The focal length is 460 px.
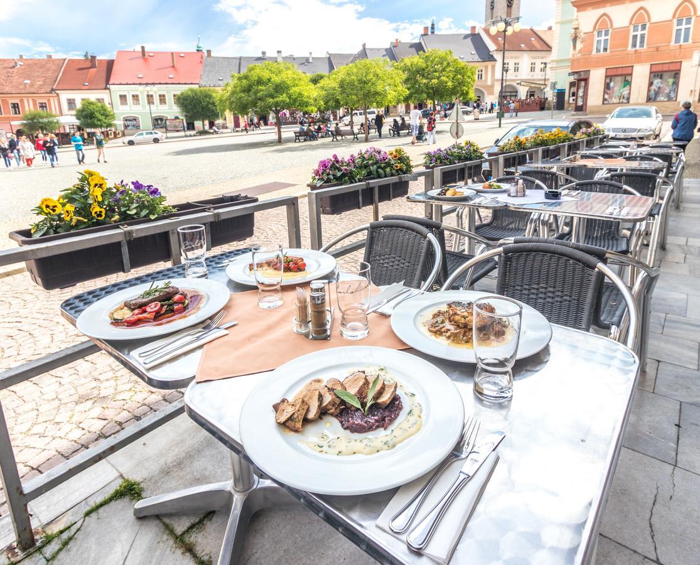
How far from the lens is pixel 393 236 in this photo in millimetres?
2674

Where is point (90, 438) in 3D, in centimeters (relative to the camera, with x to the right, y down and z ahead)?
(-150, 90, 267)

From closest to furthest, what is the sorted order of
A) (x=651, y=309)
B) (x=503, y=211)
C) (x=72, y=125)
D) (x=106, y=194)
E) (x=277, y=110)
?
(x=106, y=194) < (x=651, y=309) < (x=503, y=211) < (x=277, y=110) < (x=72, y=125)

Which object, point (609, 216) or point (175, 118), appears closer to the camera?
point (609, 216)

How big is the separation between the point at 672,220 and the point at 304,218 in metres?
5.90

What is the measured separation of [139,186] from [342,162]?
5.39ft

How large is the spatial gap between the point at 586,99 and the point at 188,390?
1745 inches

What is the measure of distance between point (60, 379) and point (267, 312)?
264 cm

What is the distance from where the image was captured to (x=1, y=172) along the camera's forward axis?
21828 millimetres

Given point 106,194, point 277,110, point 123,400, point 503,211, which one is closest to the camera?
point 106,194

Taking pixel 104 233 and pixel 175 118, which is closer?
pixel 104 233

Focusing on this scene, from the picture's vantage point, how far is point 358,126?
33656 millimetres

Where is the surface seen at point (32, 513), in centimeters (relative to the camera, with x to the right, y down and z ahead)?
(-141, 102, 205)

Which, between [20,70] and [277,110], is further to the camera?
[20,70]

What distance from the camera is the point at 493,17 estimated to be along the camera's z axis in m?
61.4

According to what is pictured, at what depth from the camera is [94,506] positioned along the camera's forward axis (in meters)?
2.07

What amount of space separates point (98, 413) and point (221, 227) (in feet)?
4.62

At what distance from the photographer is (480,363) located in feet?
3.68

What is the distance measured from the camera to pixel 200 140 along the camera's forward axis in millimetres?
39188

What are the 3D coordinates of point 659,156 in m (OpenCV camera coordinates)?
(4.84, -1.97, 7.25)

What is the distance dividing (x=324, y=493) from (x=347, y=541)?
51.3 inches

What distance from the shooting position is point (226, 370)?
4.00ft

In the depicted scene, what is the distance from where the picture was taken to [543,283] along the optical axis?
2156 millimetres
